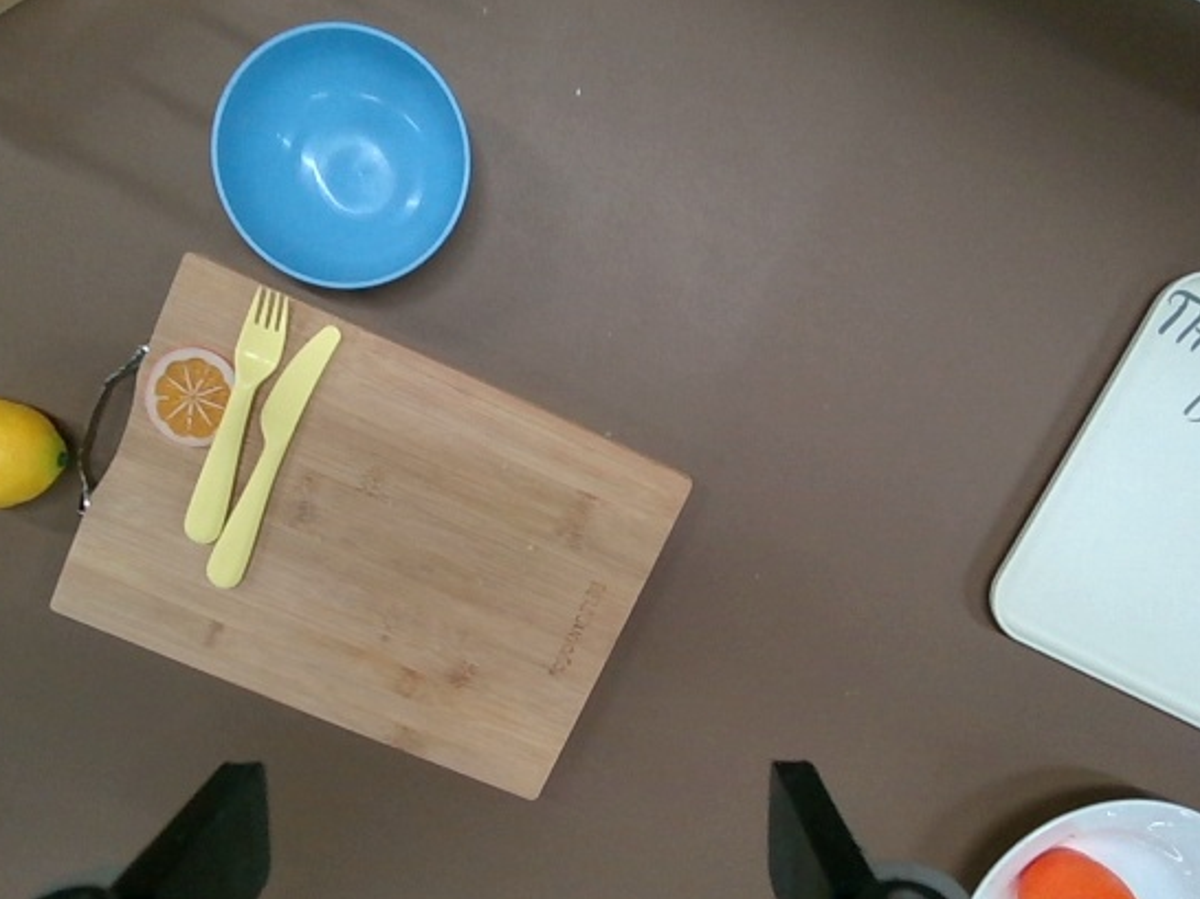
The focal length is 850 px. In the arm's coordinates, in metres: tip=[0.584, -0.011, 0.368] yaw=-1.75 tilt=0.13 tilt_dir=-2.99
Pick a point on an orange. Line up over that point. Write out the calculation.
Orange: pixel (187, 383)
Going straight down, the gripper lands at: (532, 437)
Gap right in the picture ≈ -0.202 m
Gap up in the picture ≈ 0.040 m
Picture right, in the arm's axes = (cos(yaw), sin(yaw)) = (cos(-1.75), sin(-1.75)) = (-0.178, -0.984)
Picture up, in the arm's axes = (-sin(yaw), cos(yaw)) = (0.984, -0.178)
Move = gap right * picture right + gap up * picture up = -0.202 * (-0.178, -0.984) + 0.040 * (0.984, -0.178) = (0.075, 0.192) m
New position = tip + move = (0.584, -0.011) + (0.075, 0.192) = (0.659, 0.181) m
Distance to move = sqrt(0.075^2 + 0.192^2) = 0.206 m
Lined up before moving (within 0.02 m)? 0.206 >= 0.02, so no
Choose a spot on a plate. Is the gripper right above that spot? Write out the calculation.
Plate: pixel (339, 139)
Going straight down, the gripper lands at: (532, 437)
Gap right in the picture ≈ -0.105 m
Gap up in the picture ≈ 0.176 m
Picture right, in the arm's axes = (cos(yaw), sin(yaw)) = (cos(-1.75), sin(-1.75)) = (-0.178, -0.984)
Picture up, in the arm's axes = (-sin(yaw), cos(yaw)) = (0.984, -0.178)
Move = gap right * picture right + gap up * picture up = -0.105 * (-0.178, -0.984) + 0.176 * (0.984, -0.178) = (0.192, 0.072) m
New position = tip + move = (0.584, -0.011) + (0.192, 0.072) = (0.776, 0.061) m
Distance to move = sqrt(0.192^2 + 0.072^2) = 0.205 m
Lined up (within 0.02 m)? 0.205 >= 0.02, so no
